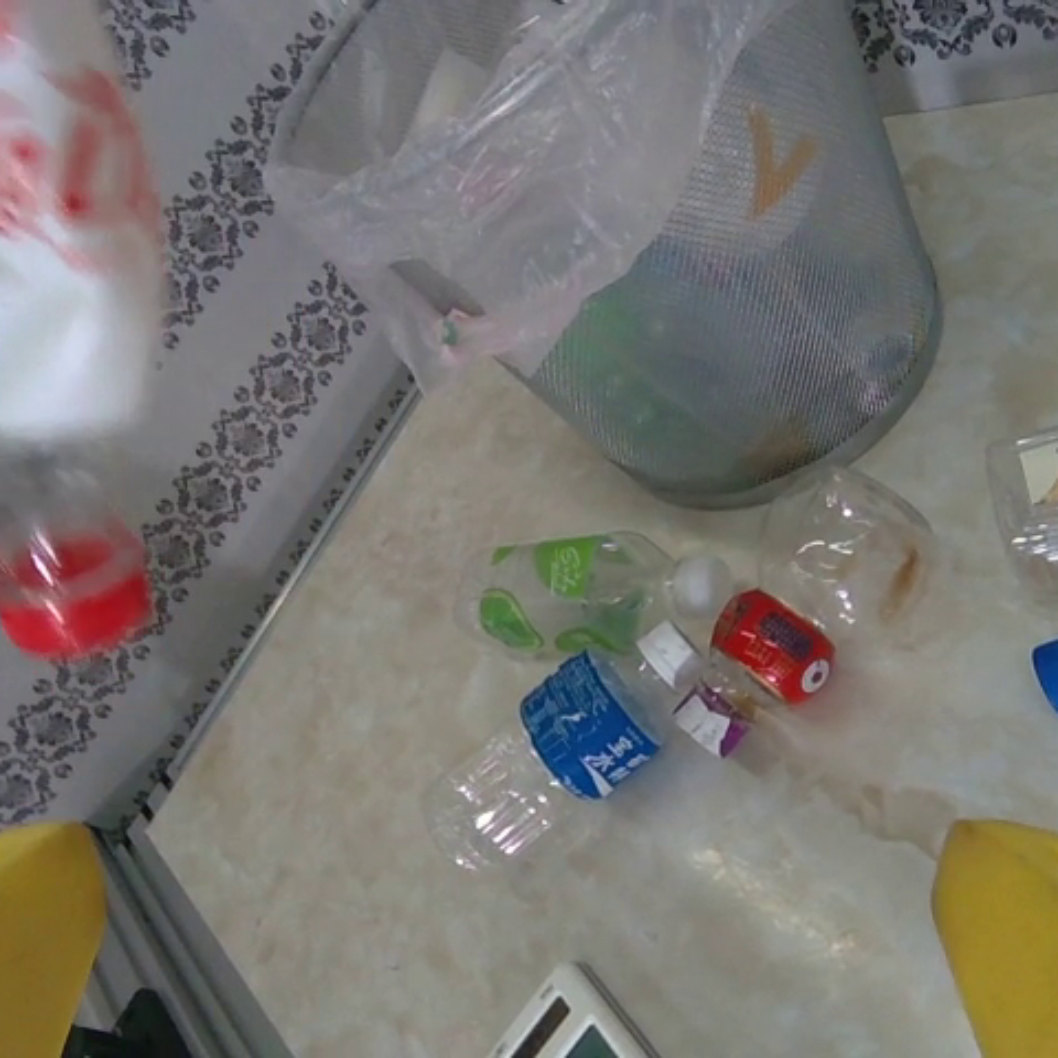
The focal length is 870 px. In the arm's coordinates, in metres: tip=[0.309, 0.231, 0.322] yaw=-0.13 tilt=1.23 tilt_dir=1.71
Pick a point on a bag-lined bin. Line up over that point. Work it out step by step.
Bag-lined bin: at (757, 289)
Spot straight below the gripper: below the image
Gap right in the image ~ 0.011 m
Gap up in the image ~ 0.290 m
Image right, in the arm's axes = (cos(yaw), sin(yaw)) = (cos(-0.13), sin(-0.13)) = (0.992, -0.130)
Image up, in the arm's axes = (-sin(yaw), cos(yaw)) = (0.130, 0.992)
Move = gap right * image right + gap up * image up = 0.011 * (0.992, -0.130) + 0.290 * (0.130, 0.992) = (0.049, 0.286) m
Target = tip + move = (0.309, 0.231) + (0.049, 0.286) = (0.358, 0.517) m
Length of the move = sqrt(0.049**2 + 0.286**2) = 0.290 m
Already lined up (within 0.02 m)? 0.290 >= 0.02, so no
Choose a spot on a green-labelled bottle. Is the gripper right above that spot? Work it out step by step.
Green-labelled bottle: at (580, 591)
Spot straight below the gripper: below the image
Gap right in the image ~ -0.138 m
Gap up in the image ~ 0.242 m
Image right, in the arm's axes = (cos(yaw), sin(yaw)) = (cos(-0.13), sin(-0.13)) = (0.992, -0.130)
Image up, in the arm's axes = (-sin(yaw), cos(yaw)) = (0.130, 0.992)
Move = gap right * image right + gap up * image up = -0.138 * (0.992, -0.130) + 0.242 * (0.130, 0.992) = (-0.105, 0.258) m
Target = tip + move = (0.309, 0.231) + (-0.105, 0.258) = (0.204, 0.489) m
Length of the move = sqrt((-0.105)**2 + 0.258**2) = 0.279 m
Lined up (within 0.02 m)? 0.279 >= 0.02, so no
